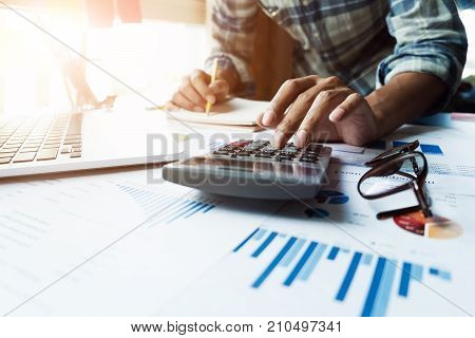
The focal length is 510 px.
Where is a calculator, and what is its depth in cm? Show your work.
Position in the image: (255, 171)
Endpoints: (163, 171), (325, 169)
Span in pixels = sqrt((325 - 163)**2 + (171 - 169)**2) = 162 px
Physical span ~ 13.6 cm
Depth = focal length * physical span / span in pixels = 510 * 13.6 / 162 = 42.8 cm
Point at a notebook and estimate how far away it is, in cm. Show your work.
Position in the image: (226, 114)
Endpoints: (168, 118), (268, 106)
Span in pixels = sqrt((268 - 168)**2 + (118 - 106)**2) = 101 px
Physical span ~ 14.5 cm
Depth = focal length * physical span / span in pixels = 510 * 14.5 / 101 = 73.2 cm
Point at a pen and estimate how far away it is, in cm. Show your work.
Position in the image: (212, 80)
Endpoints: (207, 115), (216, 58)
Span in pixels = sqrt((216 - 207)**2 + (115 - 58)**2) = 58 px
Physical span ~ 9.7 cm
Depth = focal length * physical span / span in pixels = 510 * 9.7 / 58 = 85.3 cm
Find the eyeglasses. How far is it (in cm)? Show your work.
Position in the image: (397, 179)
Endpoints: (358, 191), (426, 168)
Span in pixels = sqrt((426 - 358)**2 + (191 - 168)**2) = 72 px
Physical span ~ 6.6 cm
Depth = focal length * physical span / span in pixels = 510 * 6.6 / 72 = 46.8 cm
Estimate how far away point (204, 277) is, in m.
0.338
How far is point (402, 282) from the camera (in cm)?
33.7
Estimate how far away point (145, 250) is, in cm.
36.3
